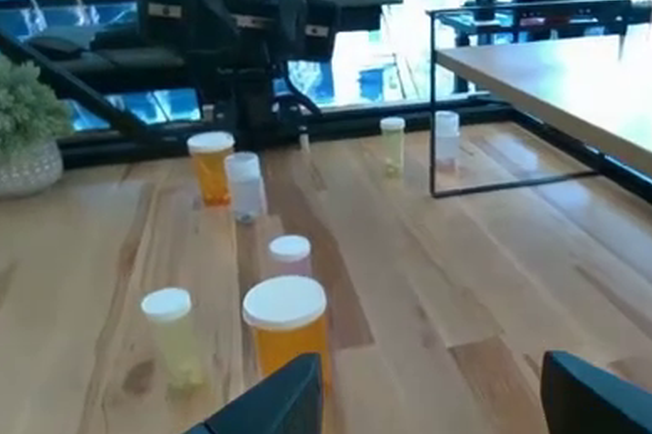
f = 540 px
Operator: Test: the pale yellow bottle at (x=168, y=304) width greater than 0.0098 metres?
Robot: yes
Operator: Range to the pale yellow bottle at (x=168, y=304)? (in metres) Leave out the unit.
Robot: 0.304
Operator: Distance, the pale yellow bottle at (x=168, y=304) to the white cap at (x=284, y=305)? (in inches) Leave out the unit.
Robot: 2.7
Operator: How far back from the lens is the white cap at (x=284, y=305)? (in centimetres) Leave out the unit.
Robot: 29.0
